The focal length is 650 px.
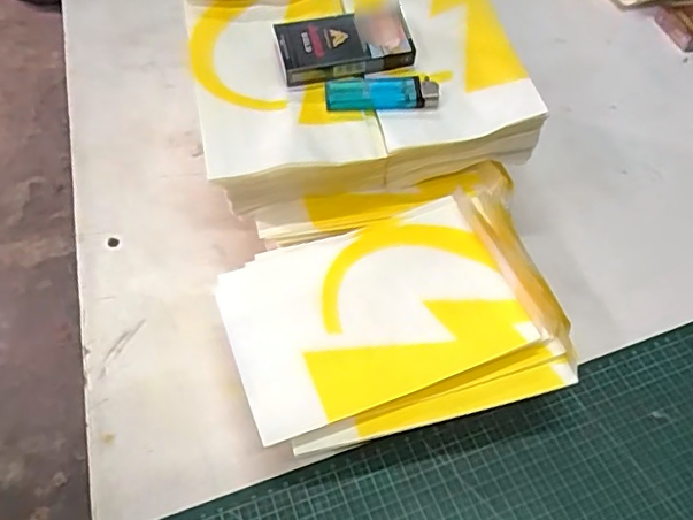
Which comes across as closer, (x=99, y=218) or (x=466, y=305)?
(x=466, y=305)

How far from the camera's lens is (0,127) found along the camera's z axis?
1.636 meters

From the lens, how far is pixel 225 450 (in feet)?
1.328

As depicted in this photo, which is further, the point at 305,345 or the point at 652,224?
the point at 652,224

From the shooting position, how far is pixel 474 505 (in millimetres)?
386

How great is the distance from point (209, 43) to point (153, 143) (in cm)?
14.0

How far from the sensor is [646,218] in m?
0.547

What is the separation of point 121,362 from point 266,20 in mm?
278

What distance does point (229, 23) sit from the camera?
49.9cm

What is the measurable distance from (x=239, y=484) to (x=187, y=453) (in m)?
0.040

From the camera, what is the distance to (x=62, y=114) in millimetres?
1617

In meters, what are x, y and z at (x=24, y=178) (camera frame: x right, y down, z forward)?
(-0.731, -0.184, 1.503)

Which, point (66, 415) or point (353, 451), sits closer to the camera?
point (353, 451)

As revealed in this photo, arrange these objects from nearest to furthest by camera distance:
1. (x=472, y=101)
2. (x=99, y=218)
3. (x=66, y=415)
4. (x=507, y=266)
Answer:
(x=507, y=266) < (x=472, y=101) < (x=99, y=218) < (x=66, y=415)

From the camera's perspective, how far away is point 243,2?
514 mm

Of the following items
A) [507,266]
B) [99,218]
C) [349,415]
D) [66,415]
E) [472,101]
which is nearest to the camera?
[349,415]

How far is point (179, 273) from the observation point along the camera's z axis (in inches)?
19.56

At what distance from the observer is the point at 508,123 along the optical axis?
0.449 m

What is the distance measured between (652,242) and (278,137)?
319mm

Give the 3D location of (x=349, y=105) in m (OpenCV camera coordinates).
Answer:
(0.003, -0.112, 0.468)

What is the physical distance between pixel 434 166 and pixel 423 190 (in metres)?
0.025

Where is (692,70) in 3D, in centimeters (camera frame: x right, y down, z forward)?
(38.0, -20.7, 69.8)

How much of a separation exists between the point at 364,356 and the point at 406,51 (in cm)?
23.3
